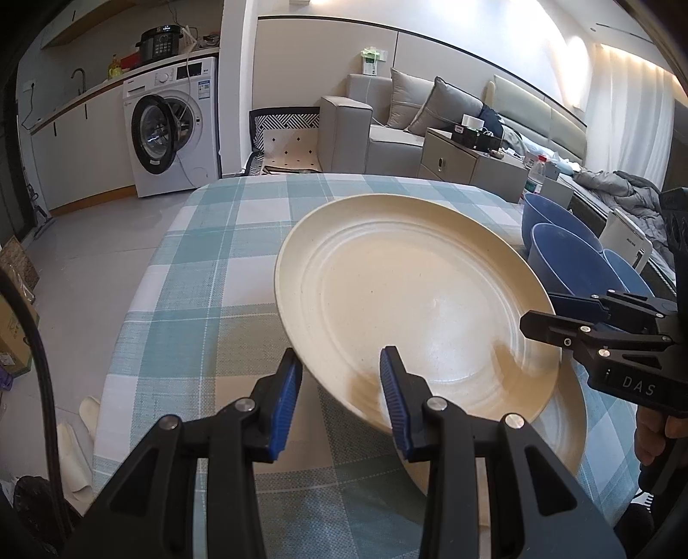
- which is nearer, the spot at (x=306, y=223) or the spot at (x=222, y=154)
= spot at (x=306, y=223)
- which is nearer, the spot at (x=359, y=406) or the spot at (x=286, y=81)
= spot at (x=359, y=406)
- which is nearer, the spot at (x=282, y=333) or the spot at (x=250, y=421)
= spot at (x=250, y=421)
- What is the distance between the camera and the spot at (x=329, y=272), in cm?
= 17.1
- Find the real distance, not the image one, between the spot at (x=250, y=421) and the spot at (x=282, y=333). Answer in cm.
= 14.6
